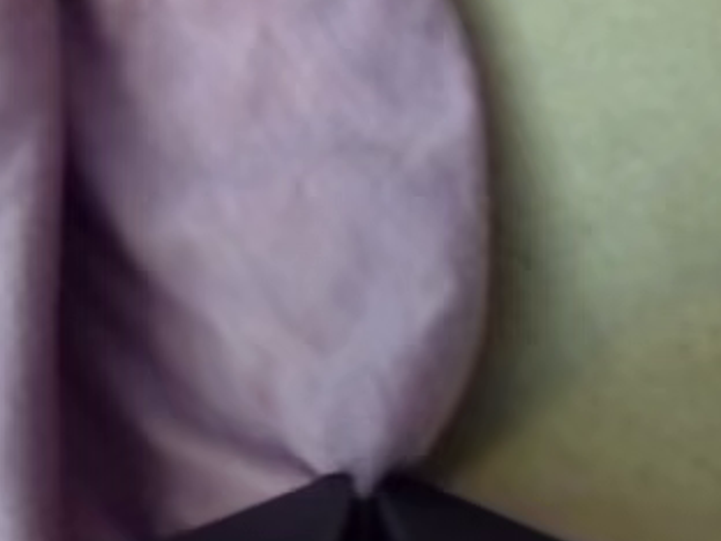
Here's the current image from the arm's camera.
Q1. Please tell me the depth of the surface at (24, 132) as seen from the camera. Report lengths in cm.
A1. 12.6 cm

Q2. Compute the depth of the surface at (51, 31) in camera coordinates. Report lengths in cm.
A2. 12.9 cm

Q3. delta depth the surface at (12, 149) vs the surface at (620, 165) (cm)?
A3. 3.0 cm

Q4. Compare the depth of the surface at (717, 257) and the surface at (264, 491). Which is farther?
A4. the surface at (264, 491)

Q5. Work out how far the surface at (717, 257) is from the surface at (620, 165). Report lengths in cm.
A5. 1.7 cm

